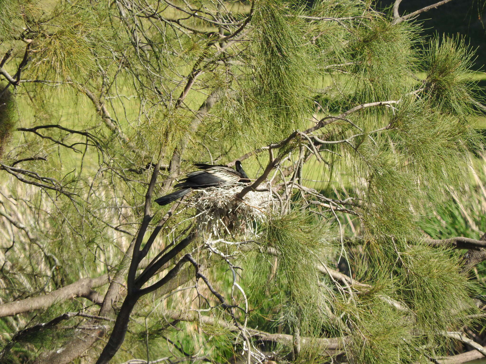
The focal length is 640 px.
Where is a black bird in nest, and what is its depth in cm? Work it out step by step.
Pixel: (206, 180)
Edge pixels: (155, 200), (242, 168)
Span in pixels = sqrt((242 - 155)^2 + (200 - 168)^2) = 93 px
Physical span: about 55.0 cm
Distance = focal length * physical span / span in pixels = 640 * 55.0 / 93 = 378.5 cm
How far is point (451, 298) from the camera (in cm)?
343.5
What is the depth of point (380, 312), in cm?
316.2
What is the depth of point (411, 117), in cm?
316.7
